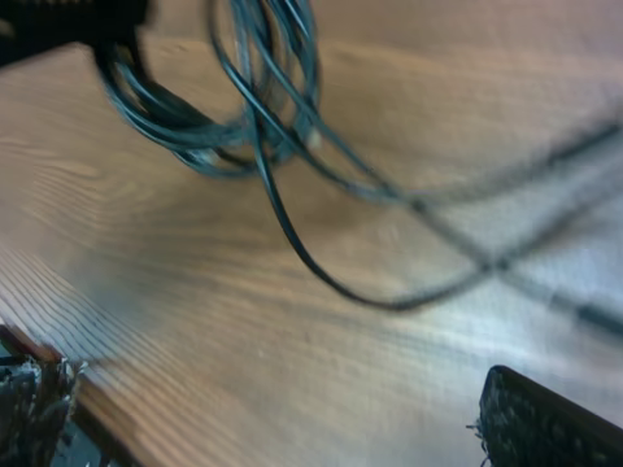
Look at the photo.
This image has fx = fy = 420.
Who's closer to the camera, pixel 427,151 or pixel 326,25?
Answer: pixel 427,151
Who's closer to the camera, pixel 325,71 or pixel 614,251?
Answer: pixel 614,251
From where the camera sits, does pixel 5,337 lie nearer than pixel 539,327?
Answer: no
